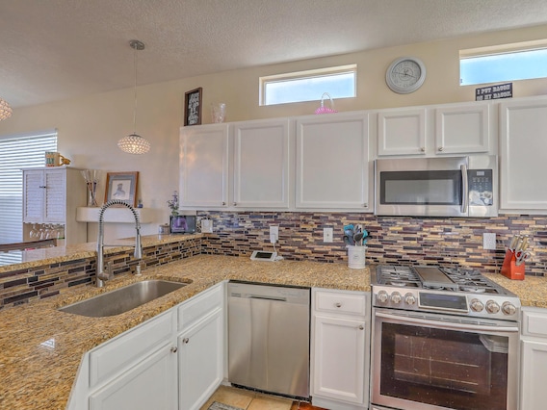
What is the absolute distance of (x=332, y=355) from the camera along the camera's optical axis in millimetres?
1886

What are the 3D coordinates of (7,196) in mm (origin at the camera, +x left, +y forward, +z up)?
(3818, 4073, 118)

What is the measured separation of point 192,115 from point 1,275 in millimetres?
1889

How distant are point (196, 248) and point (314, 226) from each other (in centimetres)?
121

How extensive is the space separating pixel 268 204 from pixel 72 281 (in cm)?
142

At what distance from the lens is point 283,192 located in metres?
2.33

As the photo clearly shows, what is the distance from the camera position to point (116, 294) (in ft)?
5.90

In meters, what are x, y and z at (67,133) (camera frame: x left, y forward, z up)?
(2.72, 3.75, 0.95)

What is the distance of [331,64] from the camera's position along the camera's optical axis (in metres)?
2.60

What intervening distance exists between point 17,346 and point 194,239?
178 centimetres

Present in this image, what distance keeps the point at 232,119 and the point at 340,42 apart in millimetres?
1232

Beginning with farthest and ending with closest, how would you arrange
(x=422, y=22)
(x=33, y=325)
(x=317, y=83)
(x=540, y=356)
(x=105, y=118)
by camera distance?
(x=105, y=118) → (x=317, y=83) → (x=422, y=22) → (x=540, y=356) → (x=33, y=325)

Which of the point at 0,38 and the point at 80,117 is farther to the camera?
the point at 80,117

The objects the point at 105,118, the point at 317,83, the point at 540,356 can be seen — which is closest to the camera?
the point at 540,356

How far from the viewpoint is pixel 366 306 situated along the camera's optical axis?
1.81m

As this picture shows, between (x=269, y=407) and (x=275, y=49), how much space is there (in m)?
2.84

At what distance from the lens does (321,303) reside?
1.90m

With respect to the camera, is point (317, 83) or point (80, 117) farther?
point (80, 117)

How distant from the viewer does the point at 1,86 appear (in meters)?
3.34

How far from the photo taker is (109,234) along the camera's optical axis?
3487mm

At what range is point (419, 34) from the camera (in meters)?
2.22

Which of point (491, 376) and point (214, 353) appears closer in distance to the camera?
point (491, 376)

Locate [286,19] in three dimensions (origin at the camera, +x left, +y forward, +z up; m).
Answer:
(-0.10, 2.07, 1.37)
